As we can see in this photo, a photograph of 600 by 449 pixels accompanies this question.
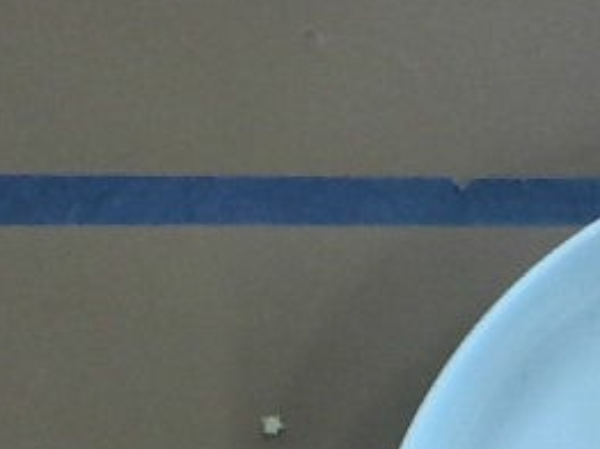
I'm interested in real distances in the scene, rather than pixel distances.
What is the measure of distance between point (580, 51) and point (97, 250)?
105 millimetres

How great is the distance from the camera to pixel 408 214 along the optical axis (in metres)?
0.21

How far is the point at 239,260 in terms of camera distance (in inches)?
7.94

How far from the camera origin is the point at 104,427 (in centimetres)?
19.4

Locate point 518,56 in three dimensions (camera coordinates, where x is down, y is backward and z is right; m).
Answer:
(-0.034, -0.216, 0.044)

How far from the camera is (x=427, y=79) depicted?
0.21 meters

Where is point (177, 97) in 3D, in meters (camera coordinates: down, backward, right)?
(-0.025, -0.205, -0.024)

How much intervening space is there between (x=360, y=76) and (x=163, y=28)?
0.130ft

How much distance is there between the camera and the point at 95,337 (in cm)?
19.6

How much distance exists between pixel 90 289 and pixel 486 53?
0.09m

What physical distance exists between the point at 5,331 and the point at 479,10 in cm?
11.2

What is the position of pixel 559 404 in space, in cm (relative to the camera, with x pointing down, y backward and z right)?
(3.3, -19.9, 4.8)

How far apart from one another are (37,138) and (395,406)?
0.276 ft

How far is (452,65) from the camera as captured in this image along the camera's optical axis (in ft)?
0.70

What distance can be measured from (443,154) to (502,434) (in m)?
0.06

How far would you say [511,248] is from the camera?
209mm

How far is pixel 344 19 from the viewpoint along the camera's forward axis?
21.2cm

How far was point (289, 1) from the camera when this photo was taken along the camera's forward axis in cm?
21.1
